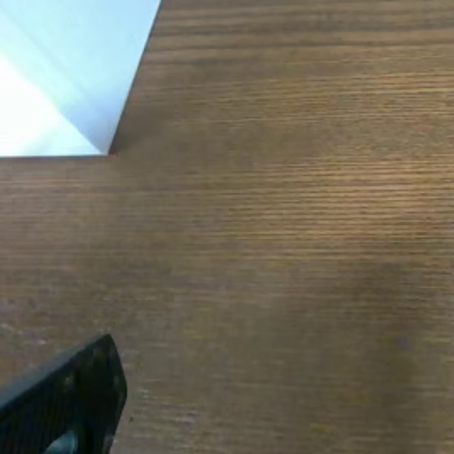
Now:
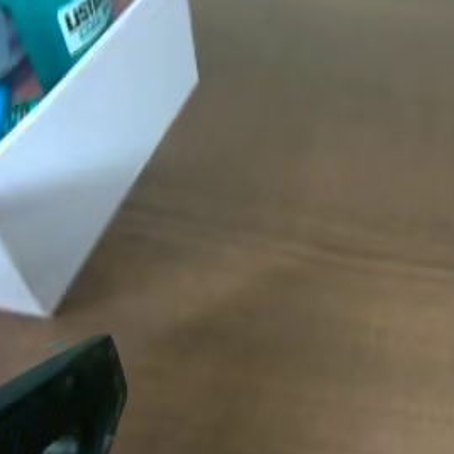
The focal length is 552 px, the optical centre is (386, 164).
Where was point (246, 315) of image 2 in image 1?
[304, 113]
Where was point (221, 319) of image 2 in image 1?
[278, 122]
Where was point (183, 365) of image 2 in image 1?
[250, 172]
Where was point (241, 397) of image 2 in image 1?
[315, 191]
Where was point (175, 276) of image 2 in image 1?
[222, 91]
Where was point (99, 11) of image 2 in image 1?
out of view
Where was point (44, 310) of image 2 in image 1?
[100, 150]
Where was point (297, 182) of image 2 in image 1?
out of view
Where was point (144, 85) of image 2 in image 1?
out of view
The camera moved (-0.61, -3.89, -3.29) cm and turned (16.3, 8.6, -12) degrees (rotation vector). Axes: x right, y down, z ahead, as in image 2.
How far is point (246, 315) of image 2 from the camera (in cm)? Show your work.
In image 1: (304, 113)
Lens distortion: small
Without the rotation = (304, 113) rotated by (-16.3, -8.6, 12) degrees = (212, 246)
Shift in y = 246 - 315 = -69 px
Pixels from centre = 246 - 164 = 82 px
Depth = (focal length * move down - pixels from centre * move ahead) / shift = (552 * (-3.89) - 82 * (-3.29)) / (-69) = (-2147.28 - (-269.78)) / (-69) = -1877.5 / (-69) = 27.2 cm
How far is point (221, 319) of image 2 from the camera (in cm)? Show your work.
In image 1: (278, 122)
Lens distortion: small
Without the rotation = (278, 122) rotated by (-16.3, -8.6, 12) degrees = (182, 249)
Shift in y = 249 - 319 = -70 px
Pixels from centre = 249 - 164 = 85 px
Depth = (focal length * move down - pixels from centre * move ahead) / shift = (552 * (-3.89) - 85 * (-3.29)) / (-70) = (-2147.28 - (-279.65)) / (-70) = -1867.63 / (-70) = 26.7 cm
